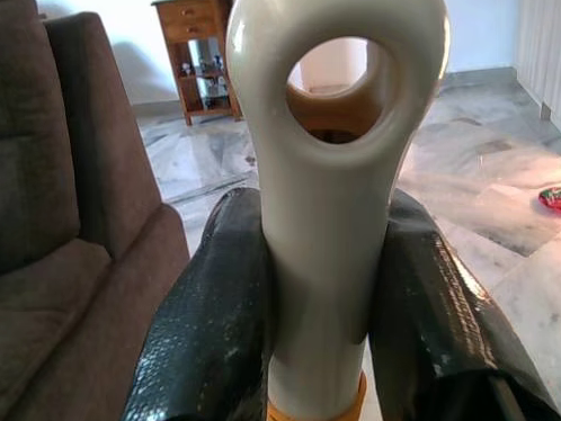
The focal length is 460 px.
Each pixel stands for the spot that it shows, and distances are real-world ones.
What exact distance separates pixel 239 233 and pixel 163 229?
0.838 metres

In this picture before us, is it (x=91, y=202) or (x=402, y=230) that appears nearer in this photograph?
(x=402, y=230)

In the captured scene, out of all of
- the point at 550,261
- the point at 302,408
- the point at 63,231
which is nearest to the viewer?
the point at 302,408

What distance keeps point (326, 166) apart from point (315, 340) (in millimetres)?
36

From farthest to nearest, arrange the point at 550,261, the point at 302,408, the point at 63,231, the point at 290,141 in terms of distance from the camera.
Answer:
the point at 550,261 > the point at 63,231 > the point at 302,408 > the point at 290,141

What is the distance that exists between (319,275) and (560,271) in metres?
1.317

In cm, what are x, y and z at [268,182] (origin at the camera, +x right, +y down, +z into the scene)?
(-0.2, -0.4, 6.7)

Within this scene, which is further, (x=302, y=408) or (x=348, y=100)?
(x=302, y=408)

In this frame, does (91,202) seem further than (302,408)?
Yes

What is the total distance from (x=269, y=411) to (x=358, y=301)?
0.040 meters

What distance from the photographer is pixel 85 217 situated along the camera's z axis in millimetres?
774

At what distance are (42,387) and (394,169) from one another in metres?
0.629

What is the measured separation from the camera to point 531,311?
1.081 metres

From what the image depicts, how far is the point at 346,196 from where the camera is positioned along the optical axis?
0.210ft

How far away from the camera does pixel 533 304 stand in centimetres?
110.0

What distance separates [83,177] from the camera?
0.771 m

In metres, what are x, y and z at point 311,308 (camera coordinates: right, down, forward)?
(0.005, 0.017, 0.078)

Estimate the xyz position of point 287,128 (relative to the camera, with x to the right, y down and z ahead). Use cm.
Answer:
(0.1, -1.1, 6.1)

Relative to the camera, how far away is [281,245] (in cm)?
7.1

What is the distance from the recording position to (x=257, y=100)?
61mm

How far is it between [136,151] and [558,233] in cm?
115.5

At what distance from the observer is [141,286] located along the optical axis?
0.806 meters

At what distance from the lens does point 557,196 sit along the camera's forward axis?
1.387m
